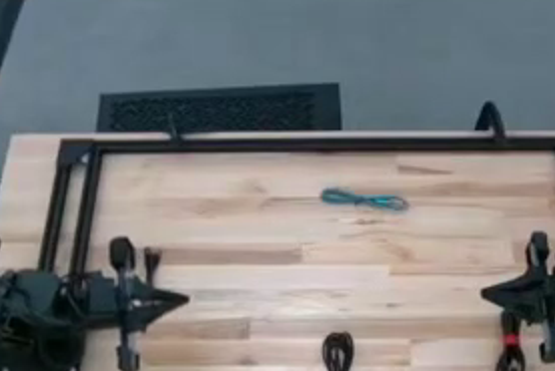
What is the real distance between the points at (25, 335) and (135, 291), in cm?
17.9
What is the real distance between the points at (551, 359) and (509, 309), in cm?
8.7
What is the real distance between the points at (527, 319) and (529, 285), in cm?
4.7
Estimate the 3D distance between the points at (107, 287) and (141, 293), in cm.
6.5
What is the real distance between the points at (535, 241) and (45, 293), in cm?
65.1
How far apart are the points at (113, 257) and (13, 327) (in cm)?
15.3
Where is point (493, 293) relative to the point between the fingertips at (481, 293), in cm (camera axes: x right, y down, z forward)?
1.4, -0.1, -1.0
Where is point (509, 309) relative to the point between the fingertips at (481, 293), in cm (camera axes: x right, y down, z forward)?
3.8, 2.2, -0.4
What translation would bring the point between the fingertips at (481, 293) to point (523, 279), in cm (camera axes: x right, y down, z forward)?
5.4, -2.0, -1.3
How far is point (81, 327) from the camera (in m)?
0.858
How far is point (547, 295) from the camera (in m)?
0.859
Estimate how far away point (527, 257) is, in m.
0.942
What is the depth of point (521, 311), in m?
0.880
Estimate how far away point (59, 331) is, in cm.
85.8
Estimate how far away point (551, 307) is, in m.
0.858
